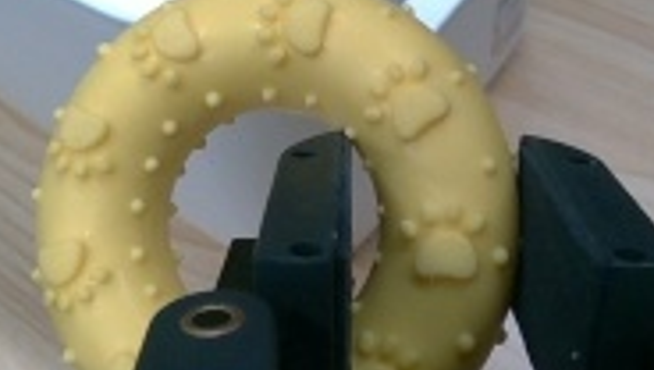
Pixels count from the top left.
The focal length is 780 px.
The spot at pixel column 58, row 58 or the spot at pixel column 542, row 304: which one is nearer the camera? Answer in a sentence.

The spot at pixel column 542, row 304 sits closer.

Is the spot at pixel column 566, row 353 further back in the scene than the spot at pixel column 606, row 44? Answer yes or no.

No.

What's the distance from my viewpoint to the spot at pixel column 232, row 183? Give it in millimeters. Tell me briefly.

About 244 mm.

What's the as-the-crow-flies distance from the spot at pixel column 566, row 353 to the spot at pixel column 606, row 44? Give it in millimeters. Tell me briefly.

Just about 278 mm.

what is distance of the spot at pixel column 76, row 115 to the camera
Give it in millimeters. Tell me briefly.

Somewhere near 100 mm.

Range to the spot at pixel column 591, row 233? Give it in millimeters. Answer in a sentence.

I'd say 78 mm.

